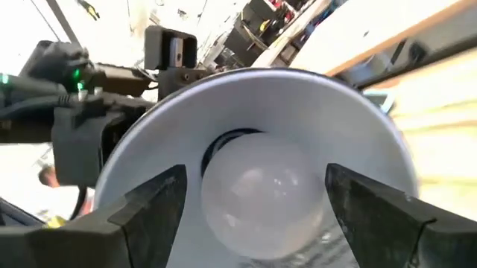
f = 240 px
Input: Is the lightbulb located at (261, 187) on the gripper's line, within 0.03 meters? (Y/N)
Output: Y
